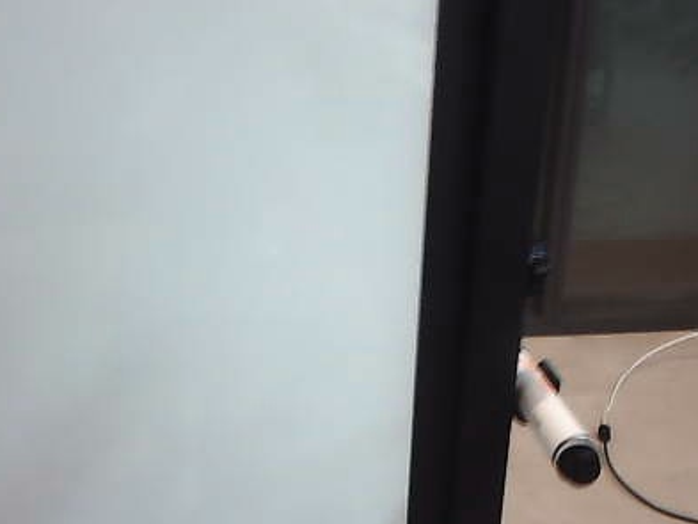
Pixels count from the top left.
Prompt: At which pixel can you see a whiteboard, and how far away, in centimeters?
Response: (x=121, y=246), 27.5cm

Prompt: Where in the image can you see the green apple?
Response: Not in frame

